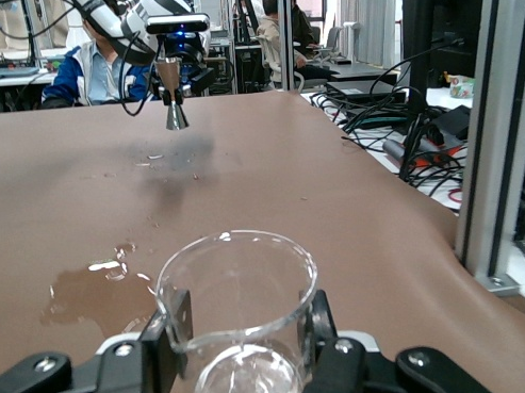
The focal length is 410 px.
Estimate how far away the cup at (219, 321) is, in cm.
13.5
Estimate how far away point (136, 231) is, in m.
0.571
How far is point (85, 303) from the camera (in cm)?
43.0
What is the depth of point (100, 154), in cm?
91.0
